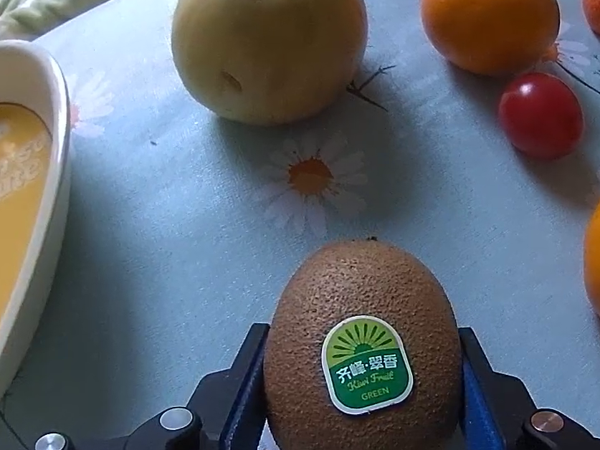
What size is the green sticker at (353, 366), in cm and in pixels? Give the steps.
Actual size ≈ 1.7 cm
Endpoints: (325, 376), (404, 350)
Apparent size = √((404 − 325)² + (376 − 350)²) = 83 px
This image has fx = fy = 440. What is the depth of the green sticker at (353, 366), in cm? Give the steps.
Depth = focal length × actual size ÷ apparent size = 440 × 1.7 ÷ 83 = 9.0 cm
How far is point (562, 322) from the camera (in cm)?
13.0
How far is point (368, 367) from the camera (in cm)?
8.8
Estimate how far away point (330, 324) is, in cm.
9.3
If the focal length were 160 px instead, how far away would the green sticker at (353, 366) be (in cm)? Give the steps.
Depth = focal length × actual size ÷ apparent size = 160 × 1.7 ÷ 83 = 3.3 cm
